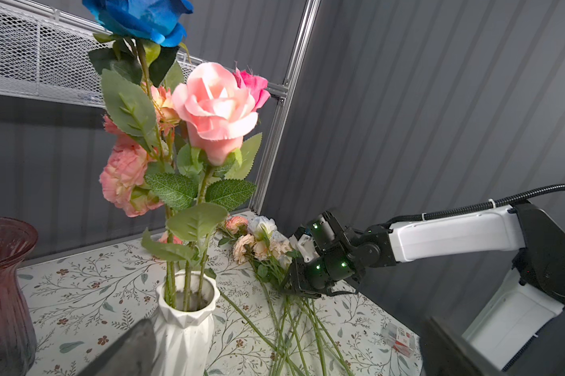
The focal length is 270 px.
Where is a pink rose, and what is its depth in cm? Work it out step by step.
Location: (213, 104)
Edge pixels: (186, 83), (242, 139)
Span in pixels = √((242 - 186)² + (139 - 83)²) = 79 px
Actual span ≈ 5.0 cm
Distance = focal length · actual span / span in pixels = 270 · 5.0 / 79 = 17.1 cm
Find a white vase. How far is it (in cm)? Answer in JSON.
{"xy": [181, 329], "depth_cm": 29.5}
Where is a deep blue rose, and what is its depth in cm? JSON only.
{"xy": [133, 2], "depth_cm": 19.0}
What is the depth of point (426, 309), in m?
0.78
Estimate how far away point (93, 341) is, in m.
0.47
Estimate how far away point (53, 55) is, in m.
0.46
